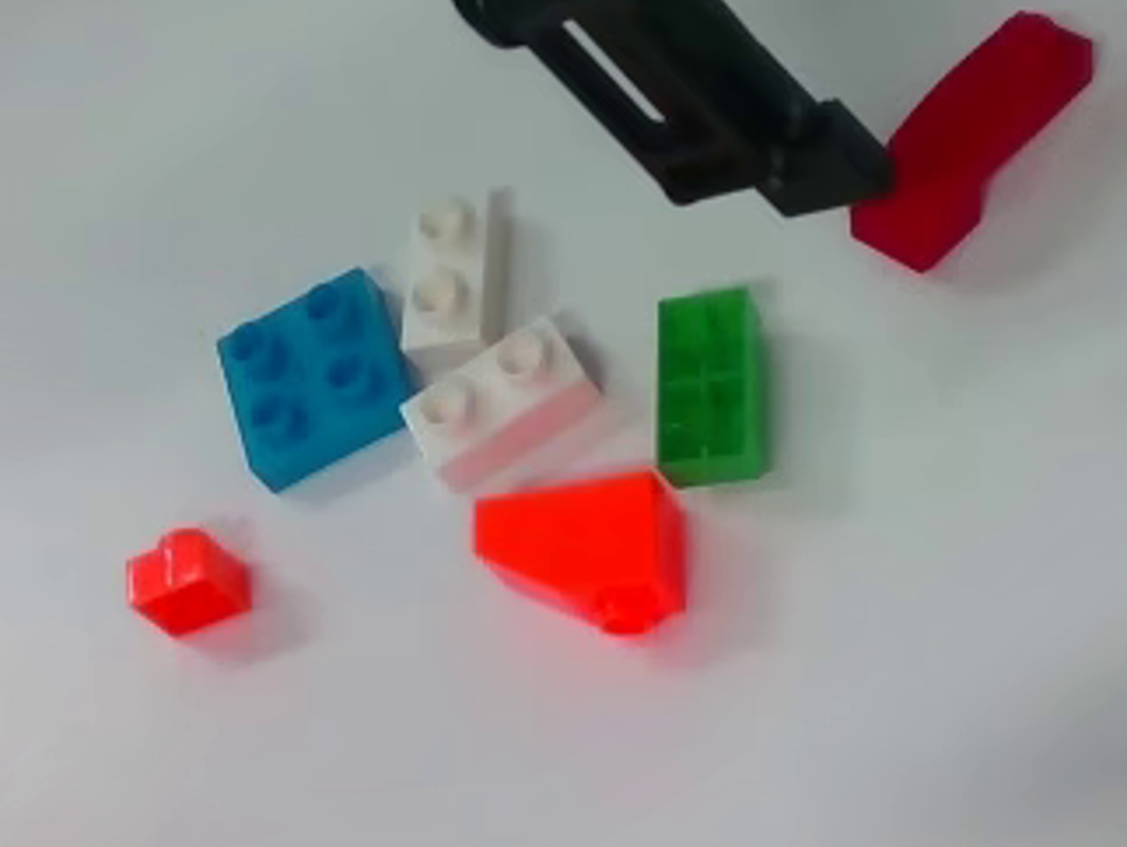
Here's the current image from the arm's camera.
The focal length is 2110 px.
Edge to edge, the block spans eighteen millimetres.
The range from the camera to the block is three hundred fifty-one millimetres.
Measured along its longest side, the block is about forty-nine millimetres.
